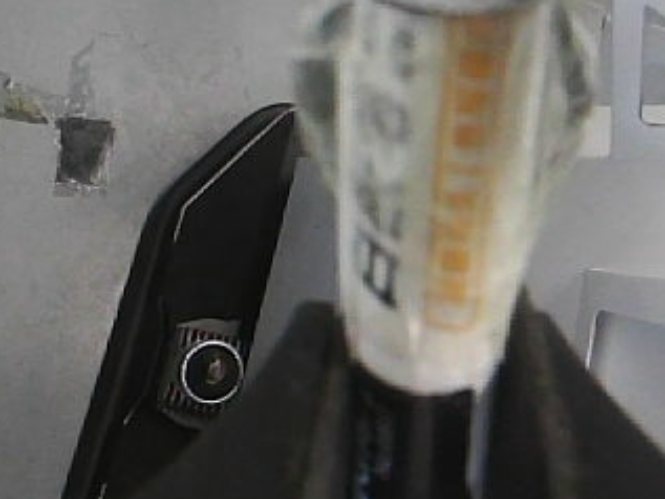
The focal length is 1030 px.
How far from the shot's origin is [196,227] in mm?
942

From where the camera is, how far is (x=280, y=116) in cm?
98.0

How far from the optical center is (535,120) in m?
0.08

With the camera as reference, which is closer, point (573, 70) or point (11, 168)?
point (573, 70)

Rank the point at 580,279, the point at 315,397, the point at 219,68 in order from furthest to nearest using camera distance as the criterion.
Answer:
the point at 219,68
the point at 580,279
the point at 315,397

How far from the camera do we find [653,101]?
54.5cm

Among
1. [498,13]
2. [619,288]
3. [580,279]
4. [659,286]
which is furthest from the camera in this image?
[580,279]

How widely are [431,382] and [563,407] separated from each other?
0.01m

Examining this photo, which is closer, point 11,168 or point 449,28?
point 449,28

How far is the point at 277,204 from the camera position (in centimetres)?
93.7

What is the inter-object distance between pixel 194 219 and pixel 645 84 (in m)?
0.51

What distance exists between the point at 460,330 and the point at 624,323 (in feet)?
1.42

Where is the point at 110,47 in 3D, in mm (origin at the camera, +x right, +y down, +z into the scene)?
(-219, -200, 1028)

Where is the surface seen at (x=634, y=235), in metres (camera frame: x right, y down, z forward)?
(0.160, -0.007, 0.537)

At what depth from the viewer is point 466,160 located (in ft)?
0.27

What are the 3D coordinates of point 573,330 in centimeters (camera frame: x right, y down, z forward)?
(13.0, 4.4, 55.3)

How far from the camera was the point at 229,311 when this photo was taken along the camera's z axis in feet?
3.00

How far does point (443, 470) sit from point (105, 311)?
92.5cm

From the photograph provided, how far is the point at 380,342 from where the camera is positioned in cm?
10.0

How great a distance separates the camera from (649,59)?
51.2 cm

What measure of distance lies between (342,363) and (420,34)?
43 millimetres

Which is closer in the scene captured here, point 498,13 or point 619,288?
point 498,13

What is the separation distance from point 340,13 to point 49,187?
0.95 m
